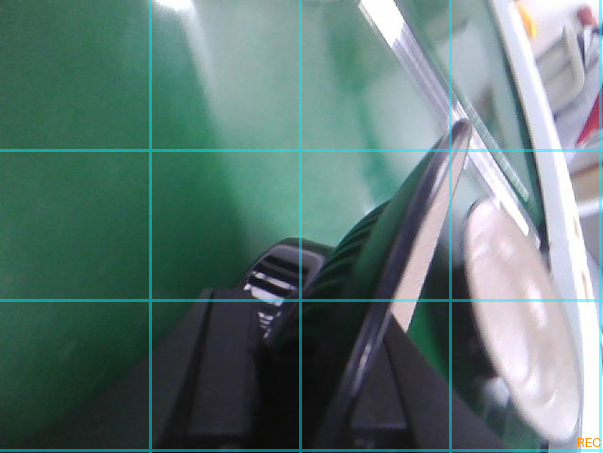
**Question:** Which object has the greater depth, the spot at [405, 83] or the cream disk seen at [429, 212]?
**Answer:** The spot at [405, 83].

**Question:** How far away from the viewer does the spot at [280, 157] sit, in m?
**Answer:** 0.326 metres.

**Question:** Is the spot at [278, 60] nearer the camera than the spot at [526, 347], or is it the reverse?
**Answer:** The spot at [278, 60].

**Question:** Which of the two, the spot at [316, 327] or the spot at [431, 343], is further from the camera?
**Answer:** The spot at [431, 343].

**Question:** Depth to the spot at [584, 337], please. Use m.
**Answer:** 0.580 metres.

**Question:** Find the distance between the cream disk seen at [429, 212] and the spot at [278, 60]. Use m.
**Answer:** 0.288 metres.

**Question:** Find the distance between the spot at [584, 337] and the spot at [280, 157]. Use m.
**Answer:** 0.492 metres.

